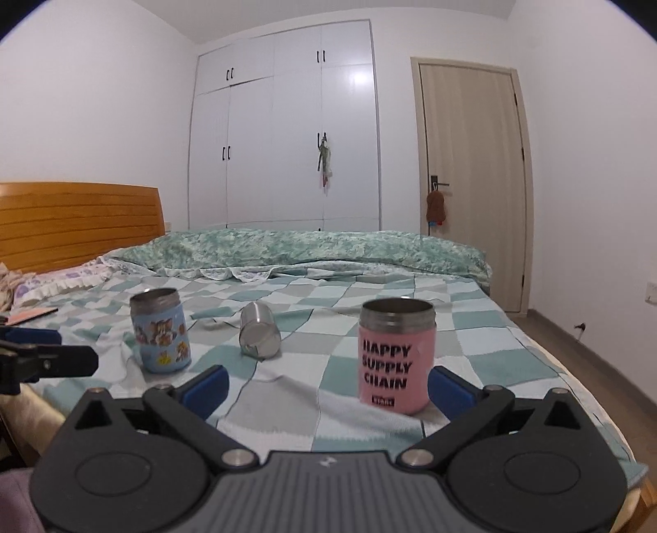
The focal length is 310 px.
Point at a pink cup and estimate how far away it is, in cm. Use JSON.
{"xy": [396, 355], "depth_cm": 28.3}
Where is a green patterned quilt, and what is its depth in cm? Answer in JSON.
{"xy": [308, 250], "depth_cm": 118.8}
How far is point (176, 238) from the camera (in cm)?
143.4
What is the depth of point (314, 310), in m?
0.679
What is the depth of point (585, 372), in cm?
119.6
